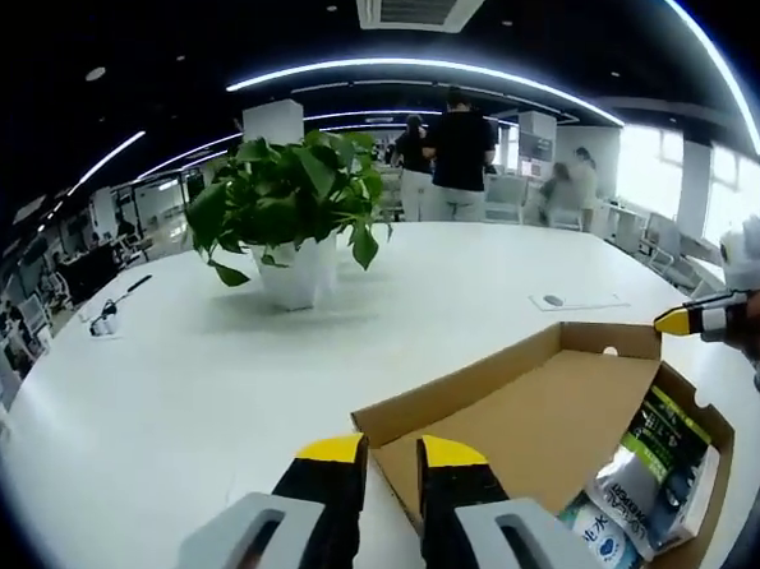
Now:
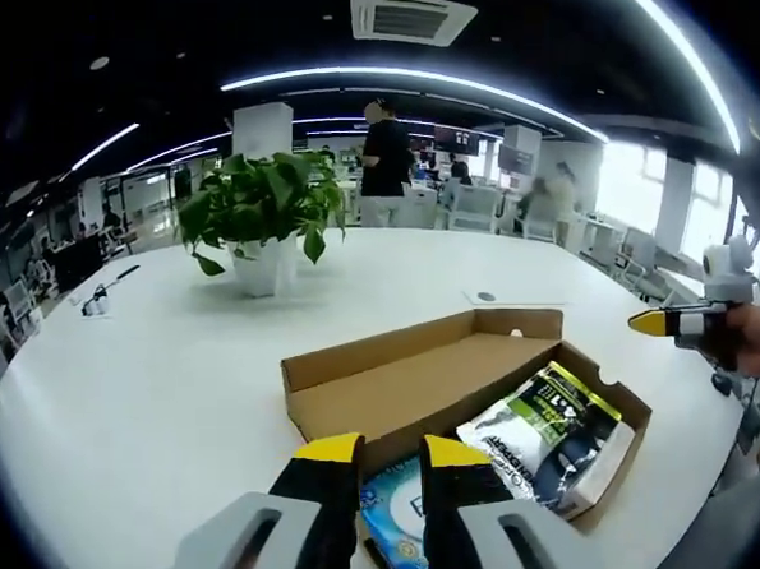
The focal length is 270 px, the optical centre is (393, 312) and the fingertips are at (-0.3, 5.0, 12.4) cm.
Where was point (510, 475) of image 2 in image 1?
[630, 522]
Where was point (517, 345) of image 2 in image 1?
[613, 365]
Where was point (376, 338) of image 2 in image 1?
[466, 372]
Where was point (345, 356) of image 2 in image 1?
[429, 398]
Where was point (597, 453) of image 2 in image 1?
[693, 482]
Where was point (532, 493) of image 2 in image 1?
[646, 536]
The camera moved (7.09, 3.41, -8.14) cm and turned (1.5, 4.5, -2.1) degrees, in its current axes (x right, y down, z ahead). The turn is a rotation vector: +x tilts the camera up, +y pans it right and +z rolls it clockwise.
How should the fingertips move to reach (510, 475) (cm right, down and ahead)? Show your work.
Same point in image 1: (630, 522)
Lens distortion: too large to triangulate
Depth by eye ≈ 18.4 cm
Right of the camera ≈ 10.0 cm
Down from the camera ≈ 13.9 cm
From the fingertips = (right, down, depth) − fingertips = (10.0, 13.9, 18.4) − (-0.3, 5.0, 12.4) = (10.3, 8.9, 6.0) cm
Would the fingertips close on that exact spot? no
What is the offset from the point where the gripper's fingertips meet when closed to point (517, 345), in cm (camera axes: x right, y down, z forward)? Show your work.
Same point in image 1: (613, 365)
Lens distortion: too large to triangulate
Depth by eye ≈ 30.7 cm
Right of the camera ≈ 15.4 cm
Down from the camera ≈ 4.0 cm
From the fingertips = (right, down, depth) − fingertips = (15.4, 4.0, 30.7) − (-0.3, 5.0, 12.4) = (15.7, -1.0, 18.3) cm
Would the fingertips close on that exact spot? no
